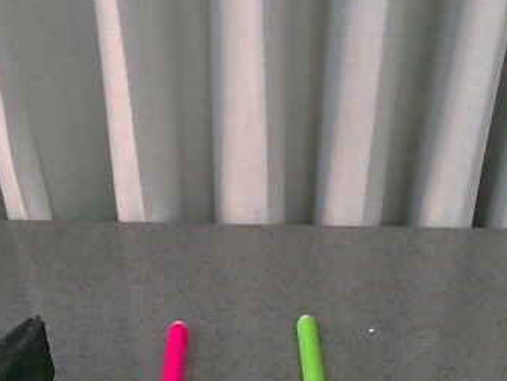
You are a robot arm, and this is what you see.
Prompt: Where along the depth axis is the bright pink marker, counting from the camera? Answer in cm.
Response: Around 45.4 centimeters.

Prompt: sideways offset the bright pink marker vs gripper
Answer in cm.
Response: Left 5.7 centimeters.

